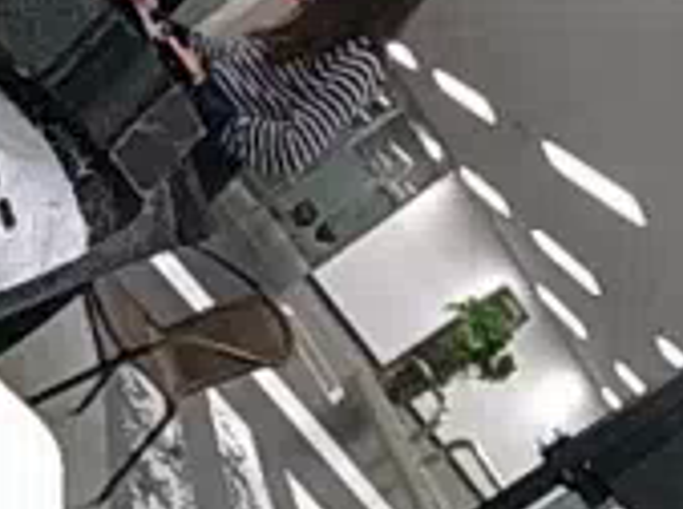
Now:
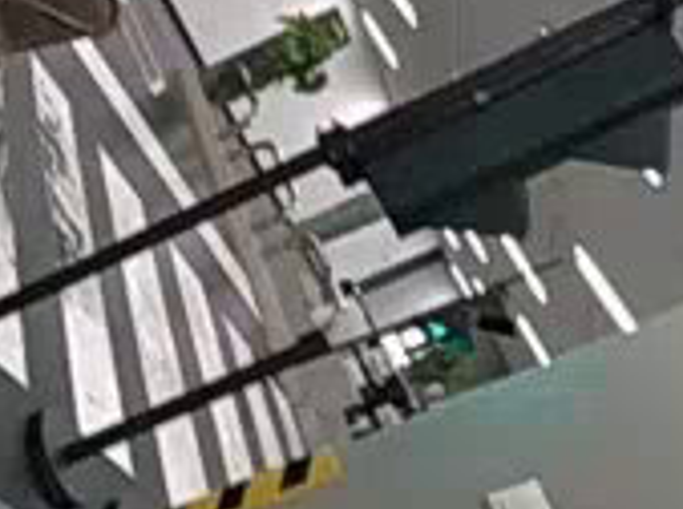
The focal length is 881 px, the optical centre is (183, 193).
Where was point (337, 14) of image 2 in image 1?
[508, 292]
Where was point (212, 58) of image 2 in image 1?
[386, 356]
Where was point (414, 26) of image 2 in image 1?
[596, 293]
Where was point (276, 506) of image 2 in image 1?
out of view
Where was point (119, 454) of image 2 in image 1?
out of view
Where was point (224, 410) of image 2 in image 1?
out of view
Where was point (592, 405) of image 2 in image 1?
out of view
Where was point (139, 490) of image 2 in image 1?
out of view
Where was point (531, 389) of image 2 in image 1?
out of view
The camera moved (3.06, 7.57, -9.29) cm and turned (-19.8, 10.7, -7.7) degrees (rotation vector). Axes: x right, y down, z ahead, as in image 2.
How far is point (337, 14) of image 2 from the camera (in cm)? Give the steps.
Same point in image 1: (508, 292)
Lens distortion: small
Without the rotation = (508, 292) rotated by (19.8, -10.7, 7.7) degrees = (338, 17)
Parallax in y = 17 - 14 = 3 px, too small to triangulate
Depth by eye ≈ 697.5 cm
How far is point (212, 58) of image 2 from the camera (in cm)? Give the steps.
Same point in image 1: (386, 356)
Lens distortion: small
Without the rotation = (386, 356) rotated by (19.8, -10.7, 7.7) degrees = (214, 62)
Parallax in y = 62 - 58 = 4 px, too small to triangulate
Depth by eye ≈ 717.6 cm
